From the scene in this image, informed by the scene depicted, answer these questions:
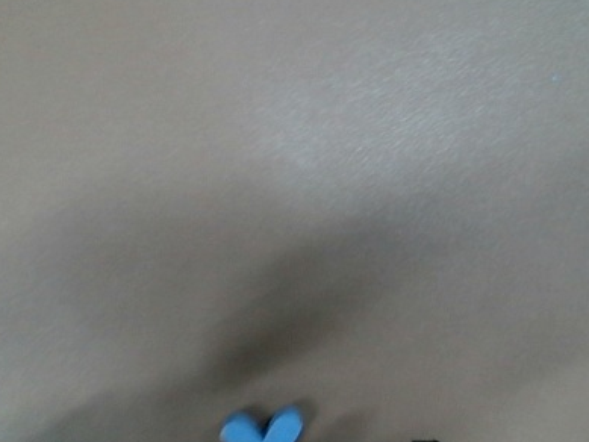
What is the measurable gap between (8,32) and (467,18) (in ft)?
0.47

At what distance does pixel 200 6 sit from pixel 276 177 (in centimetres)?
5.8

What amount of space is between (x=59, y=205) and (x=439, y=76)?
0.13m

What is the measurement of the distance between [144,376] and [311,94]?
0.343 ft

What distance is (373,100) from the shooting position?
18.4cm

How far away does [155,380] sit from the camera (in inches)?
7.38

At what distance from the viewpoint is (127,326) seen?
7.34 inches

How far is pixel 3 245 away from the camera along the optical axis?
7.23 inches

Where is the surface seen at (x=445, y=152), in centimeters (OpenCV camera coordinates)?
(4.7, -2.2, 18.6)

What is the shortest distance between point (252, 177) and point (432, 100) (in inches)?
2.41

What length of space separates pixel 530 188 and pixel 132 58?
0.13 m

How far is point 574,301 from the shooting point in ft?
0.63

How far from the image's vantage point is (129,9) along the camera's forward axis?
18.1 cm

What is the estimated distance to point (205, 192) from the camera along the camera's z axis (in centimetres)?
18.5

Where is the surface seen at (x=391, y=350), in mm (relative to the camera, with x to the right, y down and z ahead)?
(31, 42, 189)

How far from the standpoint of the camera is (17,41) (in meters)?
0.18

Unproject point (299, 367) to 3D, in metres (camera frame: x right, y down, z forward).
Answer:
(0.001, 0.047, 0.188)

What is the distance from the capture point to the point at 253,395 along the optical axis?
18.8cm
